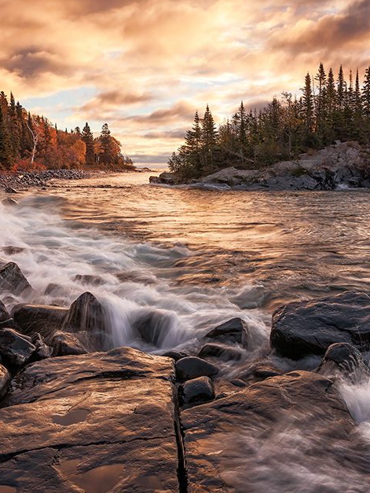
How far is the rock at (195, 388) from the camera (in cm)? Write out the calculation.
Edge pixels: (179, 394), (214, 387)
Actual size ≈ 36.4 cm
Size in pixels = √((214 - 179)² + (394 - 387)²) = 36 px
Focal length ≈ 390 px
Distance from the camera = focal length × actual size / size in pixels = 390 × 36.4 / 36 = 394.3 cm
